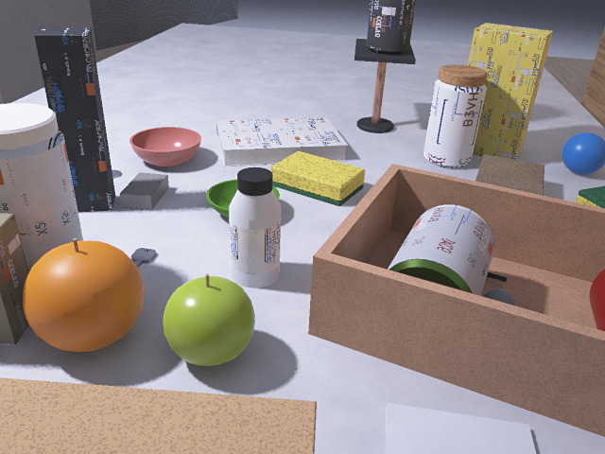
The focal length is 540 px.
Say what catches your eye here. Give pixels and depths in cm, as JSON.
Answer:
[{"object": "book", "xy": [277, 140], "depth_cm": 74.2}, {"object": "box", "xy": [78, 112], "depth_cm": 53.9}, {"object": "bottle", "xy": [254, 230], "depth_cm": 45.6}, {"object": "ball", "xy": [584, 153], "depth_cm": 71.0}]

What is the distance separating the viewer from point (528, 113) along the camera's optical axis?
0.749 meters

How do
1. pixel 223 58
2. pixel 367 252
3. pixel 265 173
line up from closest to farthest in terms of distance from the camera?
pixel 265 173 < pixel 367 252 < pixel 223 58

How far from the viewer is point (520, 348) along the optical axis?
357 millimetres

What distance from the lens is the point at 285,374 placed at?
1.300 feet

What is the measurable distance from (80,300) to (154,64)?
0.919 metres

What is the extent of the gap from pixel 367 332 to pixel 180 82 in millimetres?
799

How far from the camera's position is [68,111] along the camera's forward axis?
0.537 meters

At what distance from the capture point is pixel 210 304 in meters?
0.371

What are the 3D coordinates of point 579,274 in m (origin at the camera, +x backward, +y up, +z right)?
(-0.513, -0.046, 0.264)

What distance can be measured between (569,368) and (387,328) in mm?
122

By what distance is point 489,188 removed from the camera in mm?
514

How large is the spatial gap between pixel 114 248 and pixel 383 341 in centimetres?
21.4

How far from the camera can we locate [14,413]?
0.838 feet

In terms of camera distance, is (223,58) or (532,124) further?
(223,58)

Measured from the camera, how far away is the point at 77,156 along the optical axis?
0.561 metres

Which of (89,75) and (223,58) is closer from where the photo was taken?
(89,75)

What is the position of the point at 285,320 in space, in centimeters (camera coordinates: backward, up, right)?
(-44.9, -7.8, -1.4)
